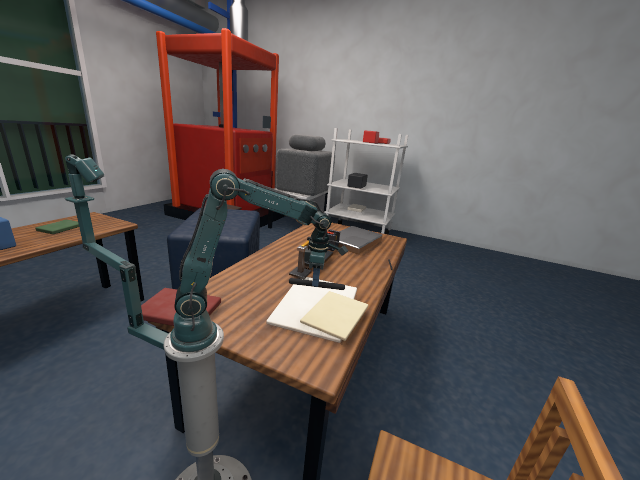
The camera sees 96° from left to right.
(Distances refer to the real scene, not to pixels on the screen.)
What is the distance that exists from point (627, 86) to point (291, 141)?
13.994 feet

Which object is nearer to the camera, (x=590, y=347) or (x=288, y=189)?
(x=590, y=347)

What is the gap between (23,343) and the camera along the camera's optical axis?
6.642 feet

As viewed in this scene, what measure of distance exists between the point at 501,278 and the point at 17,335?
477.7cm

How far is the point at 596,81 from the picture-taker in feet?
11.90

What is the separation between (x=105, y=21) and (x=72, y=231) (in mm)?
3850

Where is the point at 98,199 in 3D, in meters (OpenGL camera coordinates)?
(-3.475, 0.635, -4.553)

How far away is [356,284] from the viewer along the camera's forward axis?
5.554 feet

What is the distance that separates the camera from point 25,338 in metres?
2.07

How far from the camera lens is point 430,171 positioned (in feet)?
15.38

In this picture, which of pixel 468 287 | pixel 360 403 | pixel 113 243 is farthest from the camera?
pixel 113 243

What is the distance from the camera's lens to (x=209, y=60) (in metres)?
4.22

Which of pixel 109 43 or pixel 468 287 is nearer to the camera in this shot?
pixel 468 287

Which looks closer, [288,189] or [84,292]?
[84,292]

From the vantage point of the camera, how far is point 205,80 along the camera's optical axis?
19.131 ft

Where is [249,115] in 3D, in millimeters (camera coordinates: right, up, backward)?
(-1378, 2434, -5675)

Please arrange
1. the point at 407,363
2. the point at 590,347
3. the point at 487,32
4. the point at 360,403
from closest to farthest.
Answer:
the point at 360,403
the point at 407,363
the point at 590,347
the point at 487,32

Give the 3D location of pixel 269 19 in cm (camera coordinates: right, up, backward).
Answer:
(-86.6, 378.3, -498.0)

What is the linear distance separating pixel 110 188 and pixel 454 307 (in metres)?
5.28

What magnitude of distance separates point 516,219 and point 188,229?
454.9cm

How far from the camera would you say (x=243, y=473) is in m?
1.36

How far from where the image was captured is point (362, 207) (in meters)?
4.78

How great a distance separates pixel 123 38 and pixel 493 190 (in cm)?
605.5
